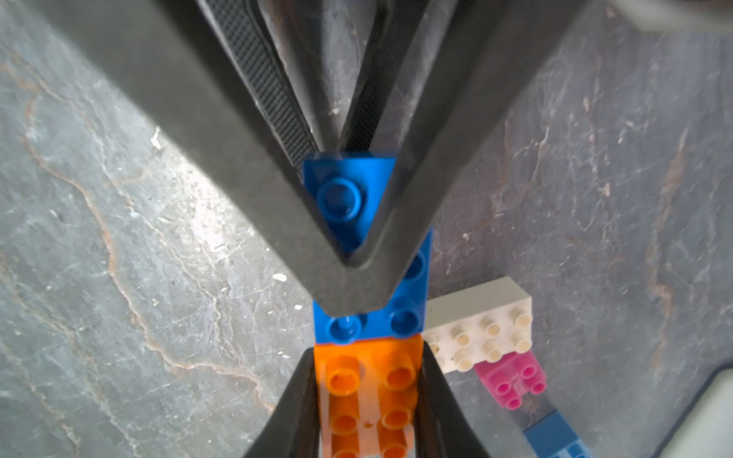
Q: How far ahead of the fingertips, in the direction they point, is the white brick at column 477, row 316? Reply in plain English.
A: About 3.1 cm along the axis.
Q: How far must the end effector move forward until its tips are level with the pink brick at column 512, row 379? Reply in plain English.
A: 2.6 cm forward.
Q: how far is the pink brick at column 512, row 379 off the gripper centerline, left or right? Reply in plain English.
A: It's 8.1 cm right.
